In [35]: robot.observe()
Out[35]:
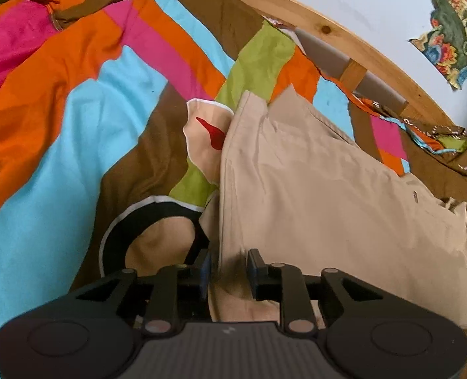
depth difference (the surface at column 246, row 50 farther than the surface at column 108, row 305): 26.1 cm
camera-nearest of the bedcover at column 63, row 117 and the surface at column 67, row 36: the bedcover at column 63, row 117
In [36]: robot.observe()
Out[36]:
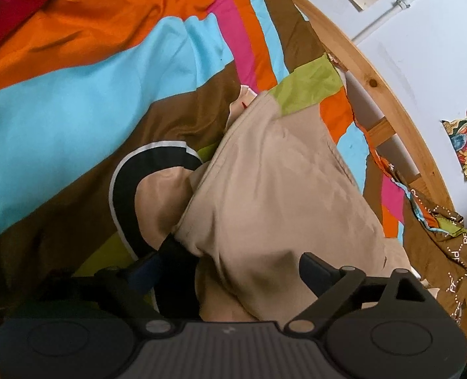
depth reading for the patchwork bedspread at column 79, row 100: 10.4 cm
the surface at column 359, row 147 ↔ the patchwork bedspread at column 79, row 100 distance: 50.9 cm
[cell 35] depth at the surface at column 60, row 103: 12.4 cm
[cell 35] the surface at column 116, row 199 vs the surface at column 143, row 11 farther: the surface at column 143, row 11
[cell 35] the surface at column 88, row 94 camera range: 14.1 cm
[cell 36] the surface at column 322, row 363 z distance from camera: 4.2 cm
